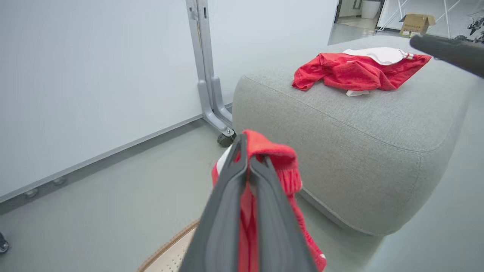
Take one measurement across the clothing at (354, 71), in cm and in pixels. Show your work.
Actual size ≈ 27.1 cm
Edges: (296, 71), (415, 72)
Apparent size = √((415 − 296)² + (72 − 71)²) = 119 px
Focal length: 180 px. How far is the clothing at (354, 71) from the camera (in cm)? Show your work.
Distance from the camera = focal length × actual size / apparent size = 180 × 27.1 / 119 = 41.0 cm
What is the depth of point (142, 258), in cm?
48.2
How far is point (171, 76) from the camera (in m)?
0.713
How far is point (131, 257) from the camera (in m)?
0.485
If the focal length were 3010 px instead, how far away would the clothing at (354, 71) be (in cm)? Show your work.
Distance from the camera = focal length × actual size / apparent size = 3010 × 27.1 / 119 = 685.5 cm
